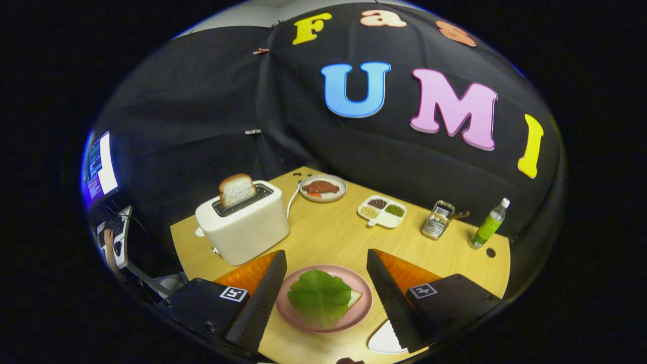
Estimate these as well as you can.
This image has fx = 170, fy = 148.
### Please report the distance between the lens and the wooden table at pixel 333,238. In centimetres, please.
Somewhere near 45 centimetres.

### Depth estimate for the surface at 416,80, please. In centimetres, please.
It's roughly 40 centimetres from the lens.

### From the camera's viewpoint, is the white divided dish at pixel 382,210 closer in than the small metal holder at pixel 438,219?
no

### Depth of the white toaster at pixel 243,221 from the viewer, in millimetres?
Maybe 309 millimetres.

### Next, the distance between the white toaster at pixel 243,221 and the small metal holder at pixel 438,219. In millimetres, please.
~536 millimetres

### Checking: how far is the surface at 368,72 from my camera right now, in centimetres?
About 49 centimetres from the camera.

